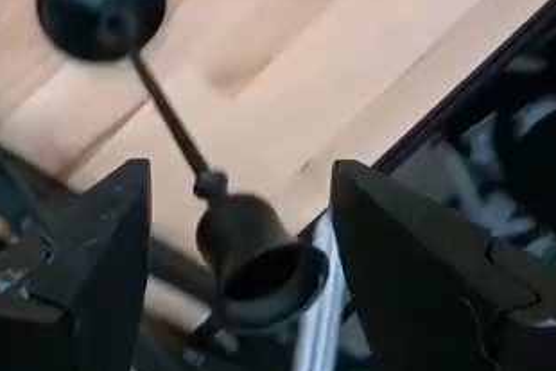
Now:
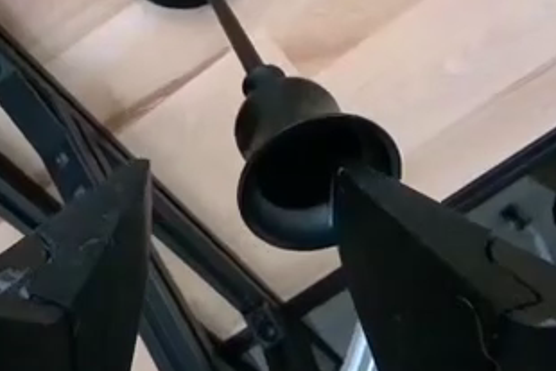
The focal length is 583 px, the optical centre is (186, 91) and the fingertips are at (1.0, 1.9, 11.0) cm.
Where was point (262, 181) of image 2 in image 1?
[231, 285]
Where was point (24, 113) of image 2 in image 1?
out of view
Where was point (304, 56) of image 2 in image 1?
[227, 81]
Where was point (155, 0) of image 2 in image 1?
[84, 57]
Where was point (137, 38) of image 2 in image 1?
[74, 91]
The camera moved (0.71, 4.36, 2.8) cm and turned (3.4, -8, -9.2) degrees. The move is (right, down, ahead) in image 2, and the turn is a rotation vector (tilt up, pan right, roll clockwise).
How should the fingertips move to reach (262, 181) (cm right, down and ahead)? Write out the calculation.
In image 1: (231, 285)
Lens distortion: small
Corrected for the turn = (231, 285) rotated by (-3.4, 8, 9.2) degrees = (280, 340)
Parallax in y = 340 - 181 = 159 px
Pixels from centre = 340 - 91 = 249 px
Depth = (focal length * move down - pixels from centre * move ahead) / parallax = (583 * 4.36 - 249 * 2.8) / 159 = (2541.88 - 697.2) / 159 = 1844.68 / 159 = 11.6 cm
Right of the camera = (x - centre x) * depth / focal length = (262 - 186) * 11.6 / 583 = 1.5 cm
Down from the camera = (y - centre y) * depth / focal length = (181 - 91) * 11.6 / 583 = 1.8 cm
From the fingertips = (right, down, depth) - fingertips = (1.5, 1.8, 11.6) - (1.0, 1.9, 11.0) = (0.5, -0.1, 0.6) cm
Between the fingers? maybe
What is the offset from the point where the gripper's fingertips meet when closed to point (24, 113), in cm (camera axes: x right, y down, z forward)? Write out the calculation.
In image 1: out of view, so can't triangulate
Estimated depth ~ 28.7 cm
Right of the camera = (x - centre x) * depth / focal length = (24 - 186) * 28.7 / 583 = -8.0 cm
Down from the camera = (y - centre y) * depth / focal length = (113 - 91) * 28.7 / 583 = 1.1 cm
From the fingertips = (right, down, depth) - fingertips = (-8.0, 1.1, 28.7) - (1.0, 1.9, 11.0) = (-9.0, -0.8, 17.7) cm
Between the fingers? no
